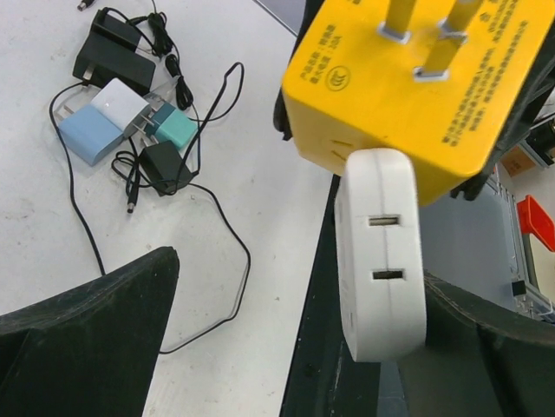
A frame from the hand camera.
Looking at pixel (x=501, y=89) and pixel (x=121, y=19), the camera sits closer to pixel (x=501, y=89).
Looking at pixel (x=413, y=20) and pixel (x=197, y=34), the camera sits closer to pixel (x=413, y=20).
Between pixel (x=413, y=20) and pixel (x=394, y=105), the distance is 2.6 cm.
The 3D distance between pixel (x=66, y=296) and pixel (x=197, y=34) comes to 51.5 cm.
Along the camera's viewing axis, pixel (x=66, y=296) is 9.6 cm out.
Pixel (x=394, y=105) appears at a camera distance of 9.9 cm.
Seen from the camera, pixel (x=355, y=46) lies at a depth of 10.3 cm.
